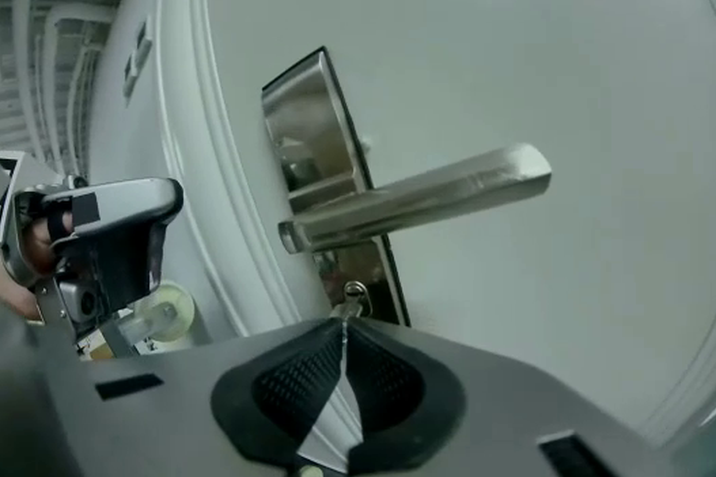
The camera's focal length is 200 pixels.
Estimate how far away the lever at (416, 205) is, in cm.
7.8
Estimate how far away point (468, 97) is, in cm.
10.4
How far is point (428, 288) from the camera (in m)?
0.150
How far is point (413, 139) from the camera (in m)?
0.126
